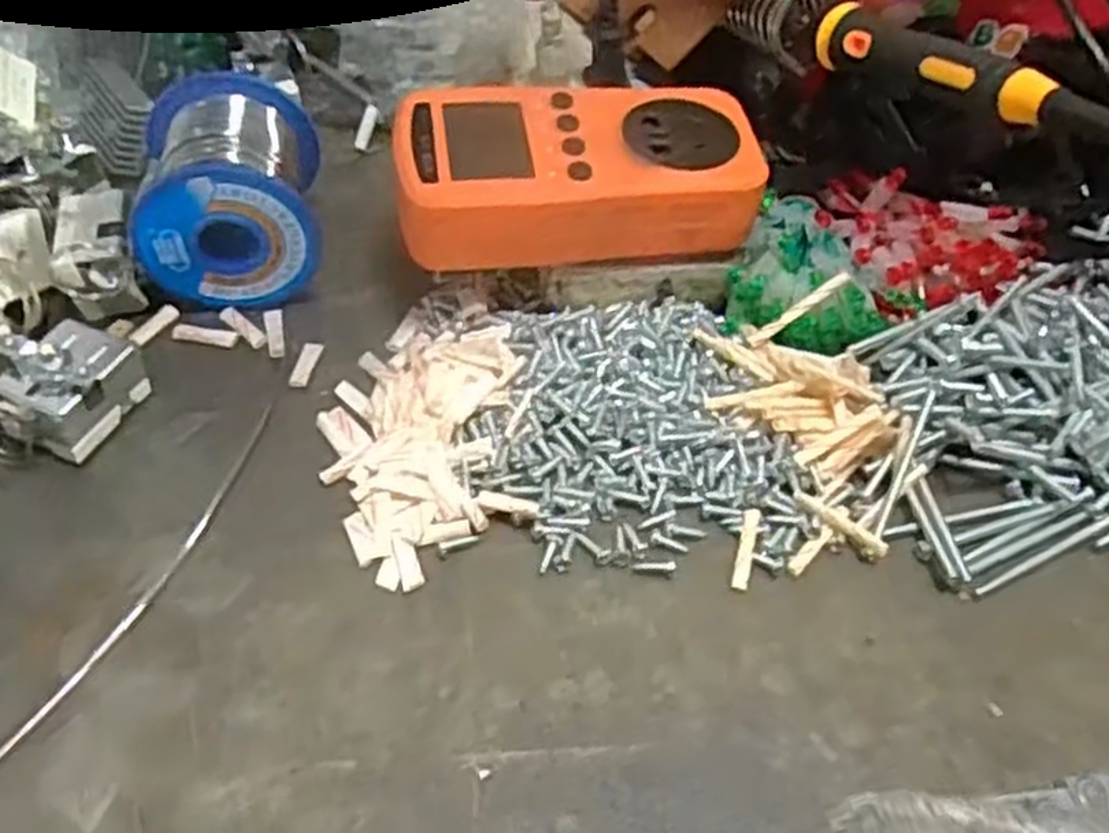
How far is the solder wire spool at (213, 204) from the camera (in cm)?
36.2
